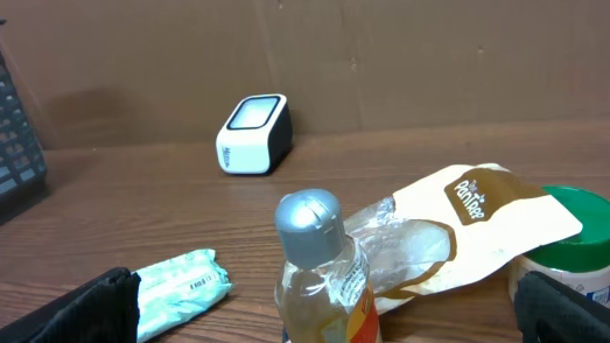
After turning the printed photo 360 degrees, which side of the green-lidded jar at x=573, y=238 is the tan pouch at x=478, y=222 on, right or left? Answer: Left.
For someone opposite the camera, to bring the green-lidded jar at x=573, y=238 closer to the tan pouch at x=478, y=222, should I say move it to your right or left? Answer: Right.
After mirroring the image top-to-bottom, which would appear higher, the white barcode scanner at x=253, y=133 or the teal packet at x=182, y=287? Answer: The teal packet.
